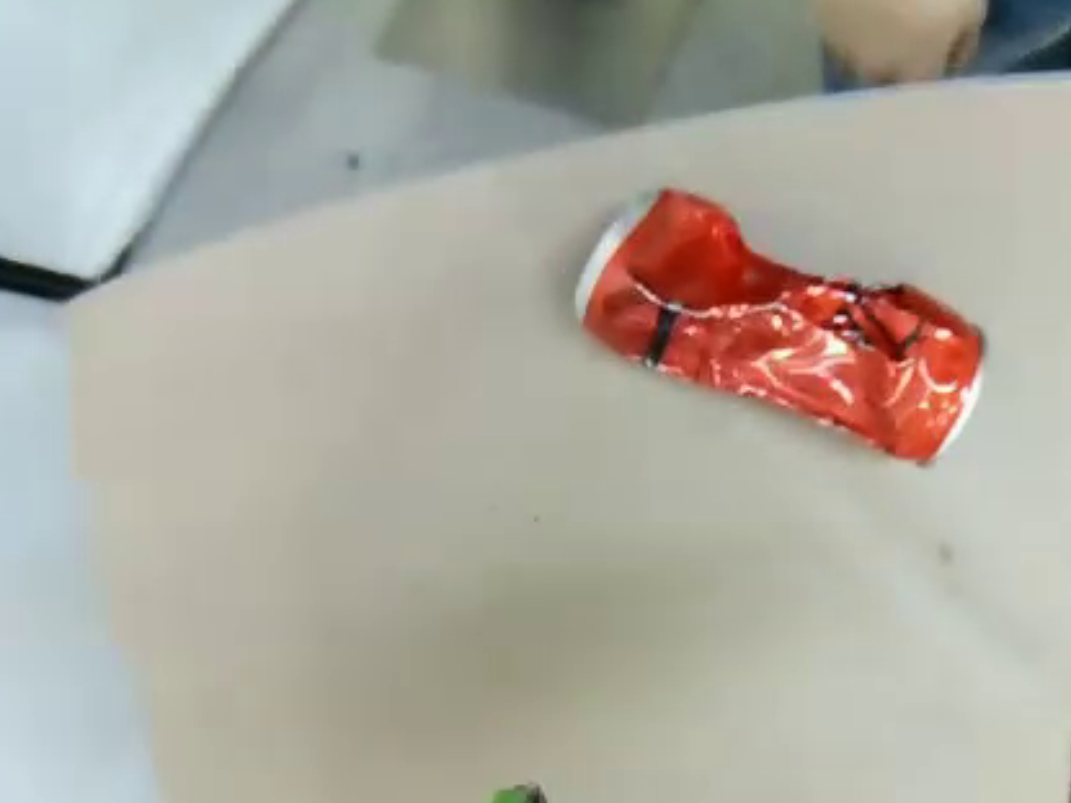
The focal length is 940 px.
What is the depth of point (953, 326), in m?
0.278
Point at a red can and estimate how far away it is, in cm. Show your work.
Position in the image: (783, 360)
Endpoints: (597, 249), (972, 408)
Size in pixels = √((972 − 597)² + (408 − 249)²) = 407 px
Physical size ≈ 12.7 cm
Depth = focal length × physical size / size in pixels = 940 × 12.7 / 407 = 29.3 cm
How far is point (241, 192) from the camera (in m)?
1.116
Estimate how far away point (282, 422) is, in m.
0.330
